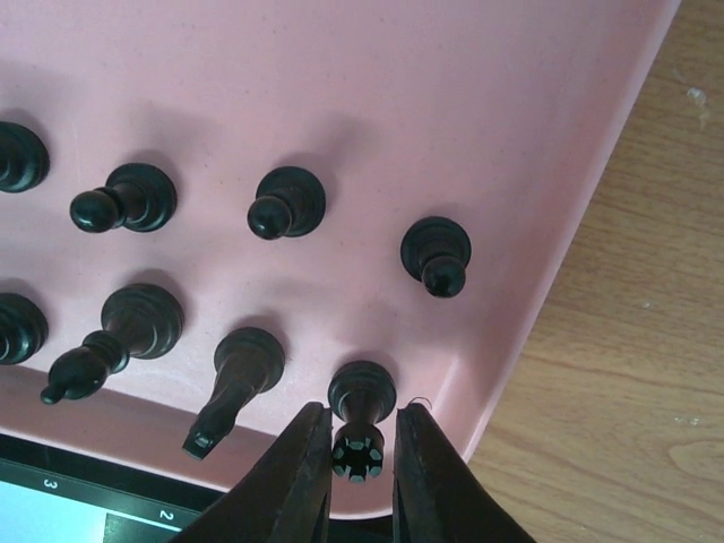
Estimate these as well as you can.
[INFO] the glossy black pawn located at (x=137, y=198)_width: 2.2 cm
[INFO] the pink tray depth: 9.4 cm
